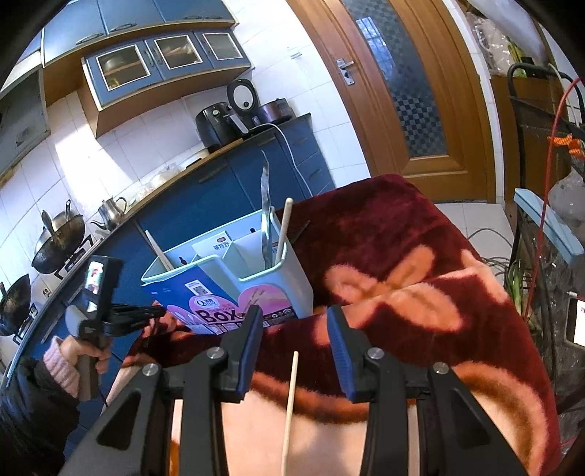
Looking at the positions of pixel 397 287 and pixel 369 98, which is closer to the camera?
pixel 397 287

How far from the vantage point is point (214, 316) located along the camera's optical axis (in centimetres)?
24.1

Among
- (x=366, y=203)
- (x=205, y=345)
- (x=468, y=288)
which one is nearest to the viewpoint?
(x=468, y=288)

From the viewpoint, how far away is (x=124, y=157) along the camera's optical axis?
0.894 metres

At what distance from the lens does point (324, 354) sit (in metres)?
0.190

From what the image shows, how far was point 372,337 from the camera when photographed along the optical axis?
18.1cm

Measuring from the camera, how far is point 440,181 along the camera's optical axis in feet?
3.670

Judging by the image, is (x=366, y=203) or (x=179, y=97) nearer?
(x=366, y=203)

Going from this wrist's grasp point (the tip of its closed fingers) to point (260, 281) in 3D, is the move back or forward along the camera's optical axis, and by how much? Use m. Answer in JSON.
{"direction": "forward", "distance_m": 0.082}

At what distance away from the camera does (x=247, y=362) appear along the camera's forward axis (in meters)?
0.079

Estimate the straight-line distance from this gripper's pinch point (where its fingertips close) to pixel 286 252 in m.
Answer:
0.098

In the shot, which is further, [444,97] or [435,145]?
[435,145]

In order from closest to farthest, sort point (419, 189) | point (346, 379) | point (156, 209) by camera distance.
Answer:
point (346, 379) → point (156, 209) → point (419, 189)

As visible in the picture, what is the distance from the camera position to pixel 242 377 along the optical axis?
2.76 inches

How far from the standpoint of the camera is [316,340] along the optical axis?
20.5 cm

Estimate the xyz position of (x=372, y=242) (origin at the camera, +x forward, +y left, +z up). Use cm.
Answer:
(28.7, -10.6, 1.6)

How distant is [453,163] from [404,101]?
0.467 meters

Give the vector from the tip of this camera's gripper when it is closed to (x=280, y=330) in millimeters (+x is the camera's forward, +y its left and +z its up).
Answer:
(105, 14, -47)

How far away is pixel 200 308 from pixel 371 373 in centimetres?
20.8

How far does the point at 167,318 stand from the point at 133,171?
1.046m

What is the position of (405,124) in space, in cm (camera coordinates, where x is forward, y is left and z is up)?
(102.5, -65.2, 75.5)

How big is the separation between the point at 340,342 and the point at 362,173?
5.008 ft

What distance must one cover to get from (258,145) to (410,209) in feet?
3.034

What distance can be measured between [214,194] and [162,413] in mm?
890

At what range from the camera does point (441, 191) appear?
115.6cm

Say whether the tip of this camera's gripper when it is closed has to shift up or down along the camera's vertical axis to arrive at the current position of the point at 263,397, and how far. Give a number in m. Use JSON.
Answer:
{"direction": "down", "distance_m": 0.095}

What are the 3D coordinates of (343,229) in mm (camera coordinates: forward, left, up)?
(341, -79, 38)
